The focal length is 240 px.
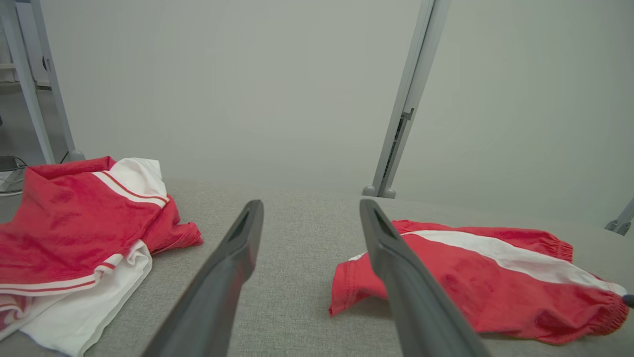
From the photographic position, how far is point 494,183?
2.713 feet

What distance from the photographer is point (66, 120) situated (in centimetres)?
69.7

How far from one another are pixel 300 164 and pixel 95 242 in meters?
0.598

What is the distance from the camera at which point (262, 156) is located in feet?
2.527

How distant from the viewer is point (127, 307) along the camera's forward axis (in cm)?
20.8

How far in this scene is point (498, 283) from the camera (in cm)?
25.3

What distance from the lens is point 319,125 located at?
2.393ft

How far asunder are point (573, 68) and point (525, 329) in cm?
85.6

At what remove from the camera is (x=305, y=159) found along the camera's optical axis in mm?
778

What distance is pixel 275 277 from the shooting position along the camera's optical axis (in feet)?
0.840

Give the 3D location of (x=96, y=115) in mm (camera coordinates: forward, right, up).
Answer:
(696, -655, 221)

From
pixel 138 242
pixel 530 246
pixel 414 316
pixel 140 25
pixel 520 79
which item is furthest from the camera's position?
pixel 520 79

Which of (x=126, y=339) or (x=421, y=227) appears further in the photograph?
(x=421, y=227)

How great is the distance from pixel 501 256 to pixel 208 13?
2.553ft

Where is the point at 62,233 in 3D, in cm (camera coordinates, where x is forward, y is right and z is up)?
(21.3, -23.4, -4.1)

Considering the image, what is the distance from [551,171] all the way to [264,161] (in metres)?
0.983

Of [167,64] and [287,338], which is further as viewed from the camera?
[167,64]

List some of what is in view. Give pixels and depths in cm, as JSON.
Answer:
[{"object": "garment", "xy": [495, 282], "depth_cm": 25.2}]
